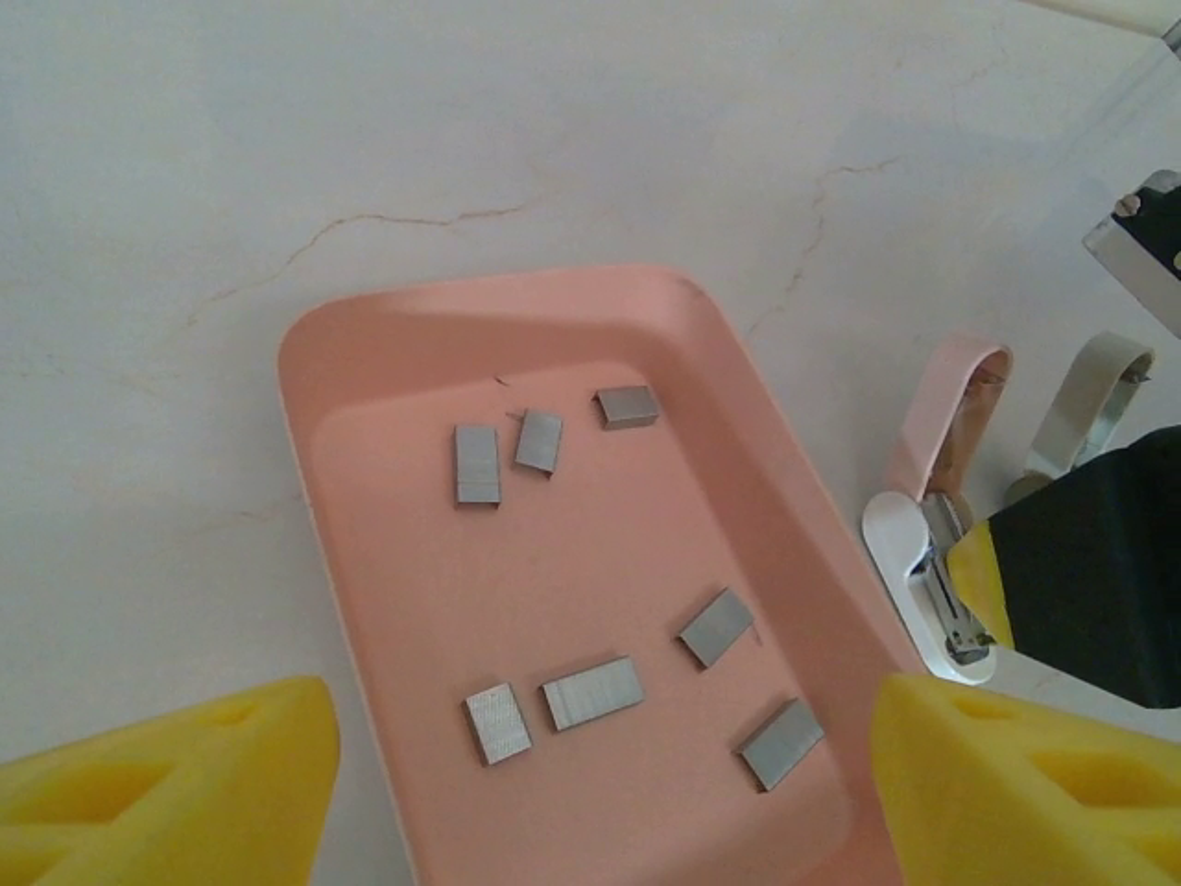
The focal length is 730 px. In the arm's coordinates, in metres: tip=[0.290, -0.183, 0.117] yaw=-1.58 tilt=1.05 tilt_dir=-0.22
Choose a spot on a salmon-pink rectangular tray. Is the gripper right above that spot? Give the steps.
Salmon-pink rectangular tray: pixel (596, 558)
Going straight down, the gripper lands at: (461, 800)
Error right in the picture ≈ 0.034 m
Error up in the picture ≈ 0.066 m
Picture right, in the arm's axes = (cos(yaw), sin(yaw)) = (cos(-1.58), sin(-1.58)) = (-0.009, -1.000)
Picture up, in the arm's axes = (-sin(yaw), cos(yaw)) = (1.000, -0.009)
Move = error right × picture right + error up × picture up = 0.034 × (-0.009, -1.000) + 0.066 × (1.000, -0.009) = (0.066, -0.035) m
New position = tip + move = (0.290, -0.183) + (0.066, -0.035) = (0.356, -0.218) m
Distance to move = √(0.066² + (-0.035)²) = 0.075 m
Lined up (within 0.02 m)? 0.075 ≥ 0.02, so no
